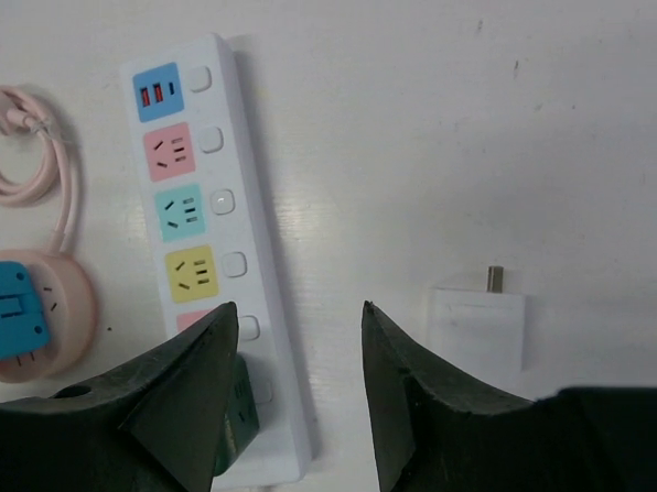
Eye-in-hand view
Question: Which side of the white power strip seen at (205, 217) is the white plug seen at (476, 327) not on, left or right?
Answer: left

Question: If the image were flipped so that left becomes right, which side of the white plug seen at (476, 327) would the dark green cube adapter seen at (241, 424) be on, left or right?
Answer: right

Question: Reading the image from its top edge downward, does the dark green cube adapter seen at (241, 424) come after the white power strip seen at (205, 217)?
Answer: yes

Question: Counting pixel rows from the top of the image, which of the dark green cube adapter seen at (241, 424) or the white power strip seen at (205, 217) has the higher row index?
Answer: the dark green cube adapter

Question: Would the test x > width / 2 evaluate to true for the white power strip seen at (205, 217)?
Answer: no

